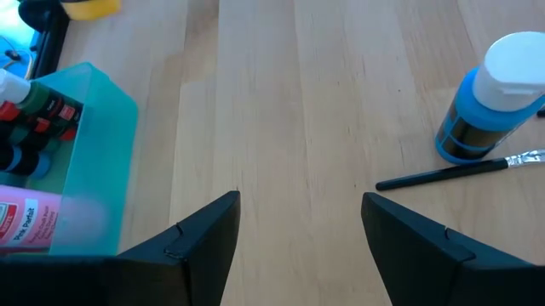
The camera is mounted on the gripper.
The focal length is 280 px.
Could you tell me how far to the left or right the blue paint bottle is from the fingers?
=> Something like 8.7 cm to the right.
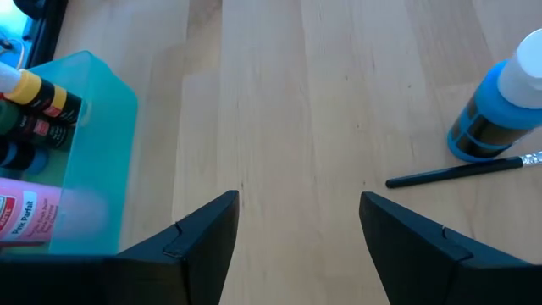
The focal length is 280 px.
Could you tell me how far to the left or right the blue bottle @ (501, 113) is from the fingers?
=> Something like 9.9 cm to the right.
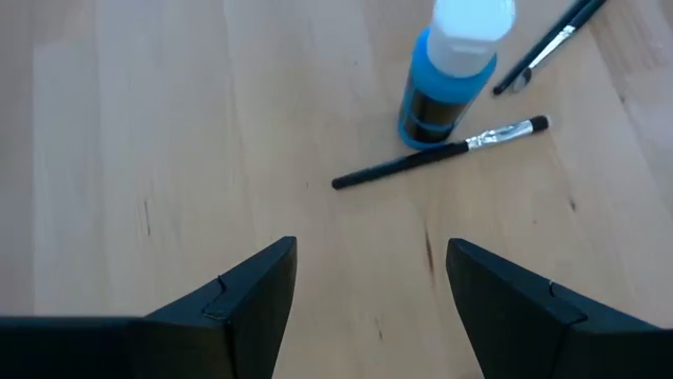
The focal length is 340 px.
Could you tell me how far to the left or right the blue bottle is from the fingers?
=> Something like 3.1 cm to the right.
